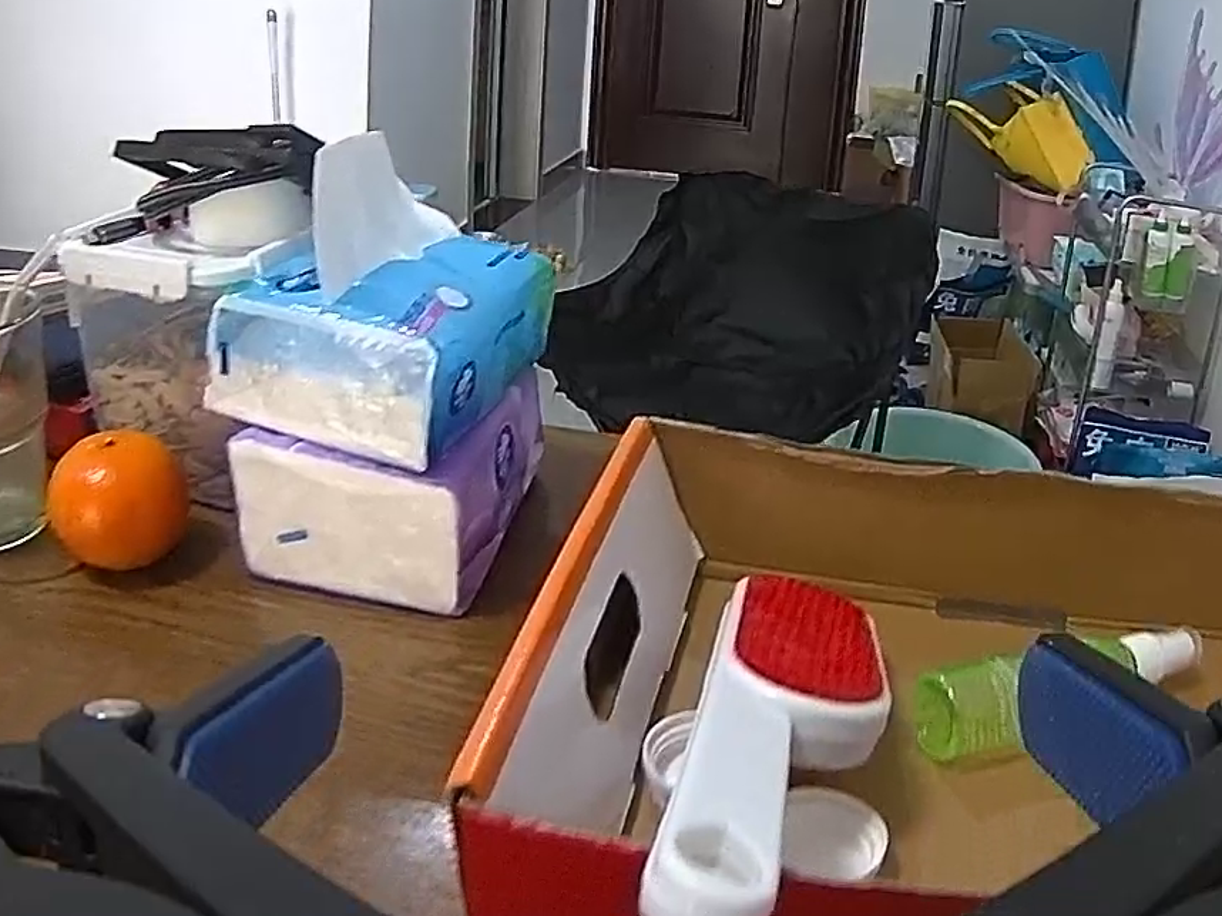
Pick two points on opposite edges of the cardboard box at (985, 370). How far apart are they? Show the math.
Physical size ≈ 23.1 cm
Edge pixels: (934, 355), (1035, 385)
Size in pixels = √((1035 − 934)² + (385 − 355)²) = 105 px
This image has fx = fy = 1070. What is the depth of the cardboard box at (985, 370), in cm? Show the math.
Distance from the camera = focal length × physical size / size in pixels = 1070 × 23.1 / 105 = 235.4 cm
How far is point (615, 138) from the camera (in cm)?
485.4
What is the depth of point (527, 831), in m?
0.228
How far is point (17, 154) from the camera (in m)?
2.831
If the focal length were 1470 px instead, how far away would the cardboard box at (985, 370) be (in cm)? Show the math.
Distance from the camera = focal length × physical size / size in pixels = 1470 × 23.1 / 105 = 323.4 cm
